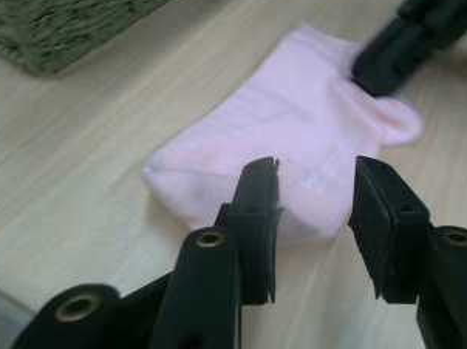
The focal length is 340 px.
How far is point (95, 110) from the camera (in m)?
0.14
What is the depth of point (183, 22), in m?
0.19
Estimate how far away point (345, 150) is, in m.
0.17
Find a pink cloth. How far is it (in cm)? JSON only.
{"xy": [297, 116], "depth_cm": 17.2}
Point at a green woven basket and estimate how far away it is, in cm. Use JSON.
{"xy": [42, 20], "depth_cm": 12.9}
